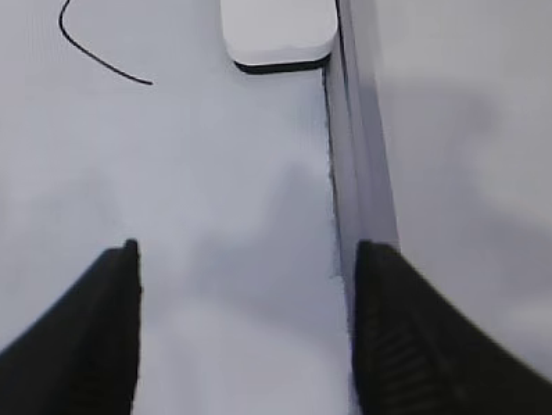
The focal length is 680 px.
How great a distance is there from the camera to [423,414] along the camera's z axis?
0.087 m

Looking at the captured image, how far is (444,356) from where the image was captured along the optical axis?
0.086 metres

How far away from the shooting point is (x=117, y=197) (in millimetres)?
340

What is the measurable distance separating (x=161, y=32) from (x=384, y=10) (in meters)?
0.134

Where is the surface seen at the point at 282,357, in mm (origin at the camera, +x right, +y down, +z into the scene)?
(3, 64, 302)

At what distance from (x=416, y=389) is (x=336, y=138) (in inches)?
10.80

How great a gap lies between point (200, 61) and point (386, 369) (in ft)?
0.990

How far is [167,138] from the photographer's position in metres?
0.356

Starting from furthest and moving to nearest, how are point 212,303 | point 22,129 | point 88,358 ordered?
point 22,129 → point 212,303 → point 88,358

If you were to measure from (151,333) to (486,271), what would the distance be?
0.157 meters

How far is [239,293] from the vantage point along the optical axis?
31.6cm

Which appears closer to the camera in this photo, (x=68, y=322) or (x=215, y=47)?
(x=68, y=322)

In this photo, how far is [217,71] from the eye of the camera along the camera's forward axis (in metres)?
0.376

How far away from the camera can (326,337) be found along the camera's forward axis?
1.004 feet

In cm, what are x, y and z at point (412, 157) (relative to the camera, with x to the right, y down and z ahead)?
(7.1, -2.6, 35.5)

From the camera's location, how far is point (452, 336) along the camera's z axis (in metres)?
0.090

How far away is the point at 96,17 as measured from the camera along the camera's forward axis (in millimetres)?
396

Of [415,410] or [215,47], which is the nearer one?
[415,410]

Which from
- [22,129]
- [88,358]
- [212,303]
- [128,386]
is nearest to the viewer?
[88,358]

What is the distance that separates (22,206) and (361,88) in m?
0.190

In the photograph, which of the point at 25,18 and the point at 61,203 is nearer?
the point at 61,203

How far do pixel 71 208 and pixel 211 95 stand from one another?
9.6cm

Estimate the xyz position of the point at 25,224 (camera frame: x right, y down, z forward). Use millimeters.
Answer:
(-123, 8, 334)
